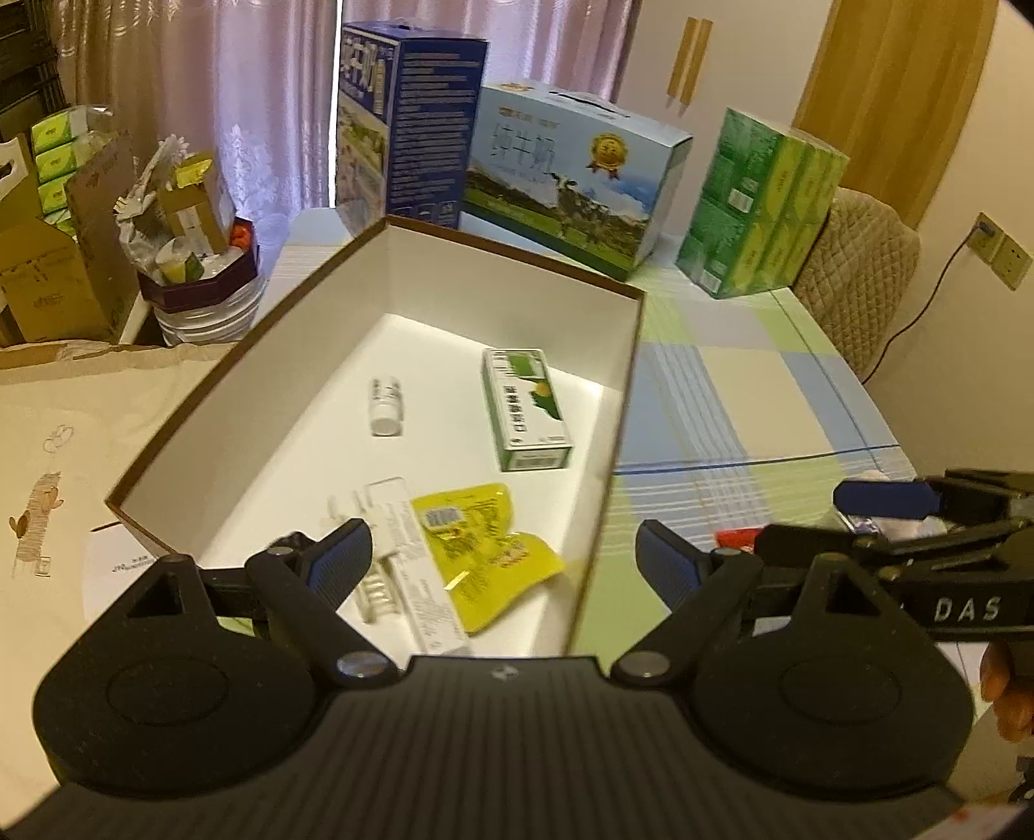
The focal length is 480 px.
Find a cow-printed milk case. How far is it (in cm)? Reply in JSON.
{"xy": [569, 175], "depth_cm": 55.9}
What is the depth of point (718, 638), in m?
0.07
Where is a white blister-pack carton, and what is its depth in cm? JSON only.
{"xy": [414, 569], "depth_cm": 28.2}
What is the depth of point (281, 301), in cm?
31.0
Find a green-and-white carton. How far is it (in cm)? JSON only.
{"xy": [527, 408], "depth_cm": 39.9}
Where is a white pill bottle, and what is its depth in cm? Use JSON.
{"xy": [386, 406], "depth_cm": 38.5}
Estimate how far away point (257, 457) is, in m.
0.34
